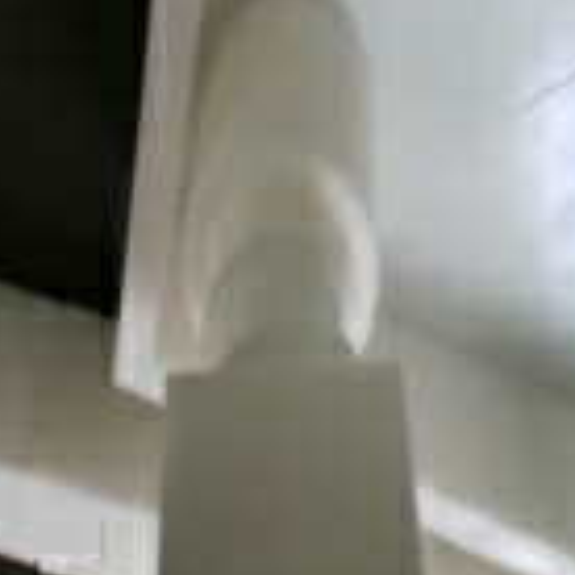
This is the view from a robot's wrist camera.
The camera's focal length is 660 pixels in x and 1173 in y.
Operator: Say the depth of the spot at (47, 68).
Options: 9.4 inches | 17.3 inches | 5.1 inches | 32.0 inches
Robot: 5.1 inches
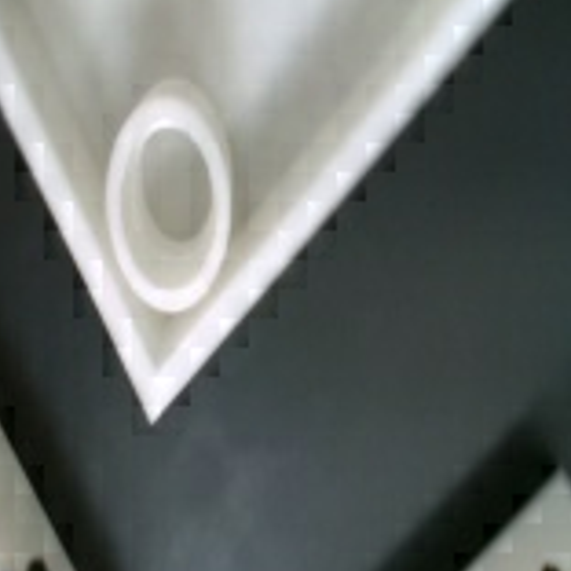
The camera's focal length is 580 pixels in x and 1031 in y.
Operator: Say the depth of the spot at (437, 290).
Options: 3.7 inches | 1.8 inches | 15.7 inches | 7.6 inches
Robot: 7.6 inches
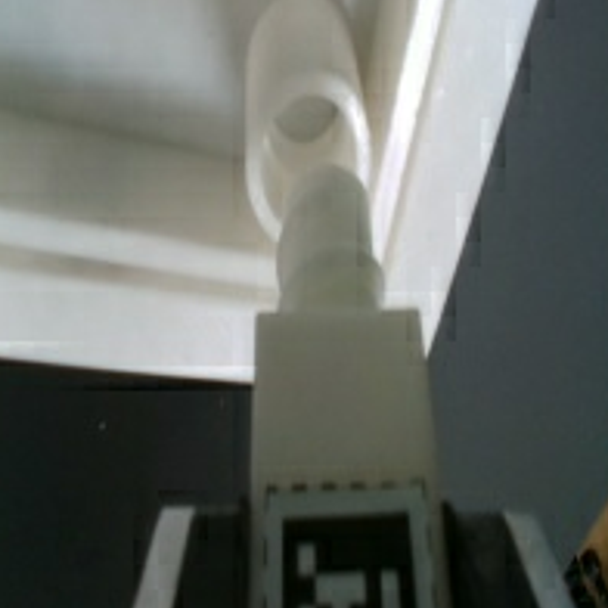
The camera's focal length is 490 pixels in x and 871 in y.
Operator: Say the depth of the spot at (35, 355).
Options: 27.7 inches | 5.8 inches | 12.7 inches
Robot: 5.8 inches
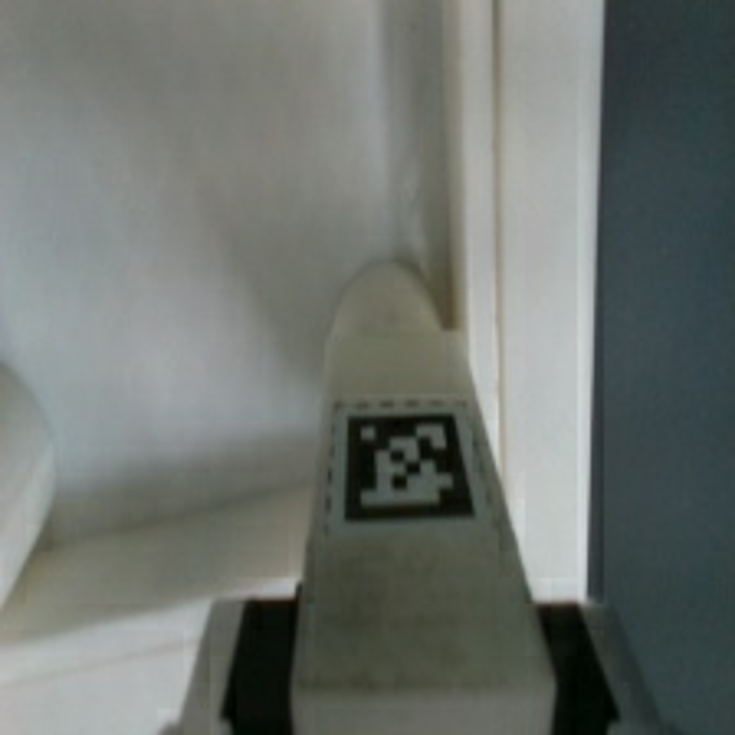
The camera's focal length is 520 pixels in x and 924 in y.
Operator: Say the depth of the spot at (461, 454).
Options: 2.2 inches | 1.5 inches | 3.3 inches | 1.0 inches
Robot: 3.3 inches
